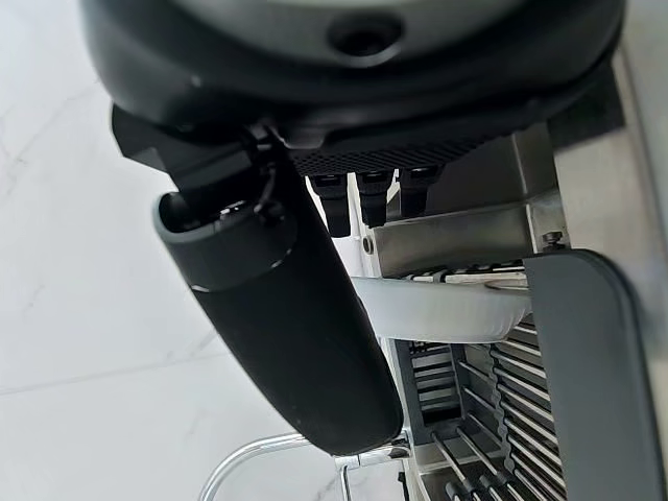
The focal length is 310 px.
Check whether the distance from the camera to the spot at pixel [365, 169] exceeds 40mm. yes
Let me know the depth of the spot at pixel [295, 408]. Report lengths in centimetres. Roughly 7.6cm.
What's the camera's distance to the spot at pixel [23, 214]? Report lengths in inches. The spot at pixel [23, 214] sits about 20.7in away.
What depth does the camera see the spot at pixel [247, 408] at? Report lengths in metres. Approximately 0.524m.
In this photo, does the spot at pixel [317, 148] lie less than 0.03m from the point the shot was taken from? no
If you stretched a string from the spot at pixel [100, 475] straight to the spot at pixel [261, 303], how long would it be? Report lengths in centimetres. About 67.6cm apart.
